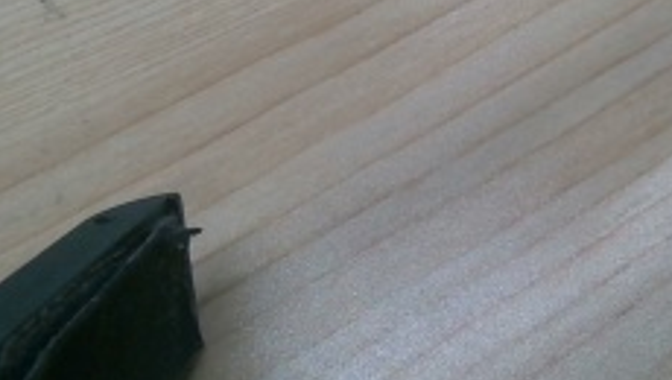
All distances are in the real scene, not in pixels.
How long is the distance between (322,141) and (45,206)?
48 mm

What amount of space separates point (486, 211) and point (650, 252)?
27 millimetres

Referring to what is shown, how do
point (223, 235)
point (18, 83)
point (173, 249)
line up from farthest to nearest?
point (18, 83) > point (223, 235) > point (173, 249)

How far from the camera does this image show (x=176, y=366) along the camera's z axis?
0.09 meters

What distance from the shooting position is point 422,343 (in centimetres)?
9.5

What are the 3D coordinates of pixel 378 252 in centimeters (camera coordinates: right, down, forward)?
(0.7, 1.0, 10.3)

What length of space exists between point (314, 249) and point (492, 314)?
0.03m

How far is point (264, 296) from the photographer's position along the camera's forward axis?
4.03 inches

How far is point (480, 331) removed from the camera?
9.4 cm

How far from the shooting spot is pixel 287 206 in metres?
0.11

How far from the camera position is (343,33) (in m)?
0.12

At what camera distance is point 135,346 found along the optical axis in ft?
0.25

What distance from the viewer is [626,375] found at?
88mm

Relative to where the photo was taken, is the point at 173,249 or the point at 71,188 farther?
the point at 71,188

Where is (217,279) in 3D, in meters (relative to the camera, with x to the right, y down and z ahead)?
(-0.018, 0.014, 0.105)

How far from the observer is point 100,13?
13.3 cm

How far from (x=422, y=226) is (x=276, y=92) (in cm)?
3.8

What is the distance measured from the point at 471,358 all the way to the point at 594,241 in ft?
0.09

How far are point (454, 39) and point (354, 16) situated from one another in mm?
20

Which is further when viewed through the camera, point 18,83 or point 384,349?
point 18,83

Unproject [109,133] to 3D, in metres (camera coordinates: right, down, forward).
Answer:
(-0.040, -0.010, 0.120)

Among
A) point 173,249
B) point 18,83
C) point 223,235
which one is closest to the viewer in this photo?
point 173,249

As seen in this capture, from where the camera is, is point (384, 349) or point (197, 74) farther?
point (197, 74)
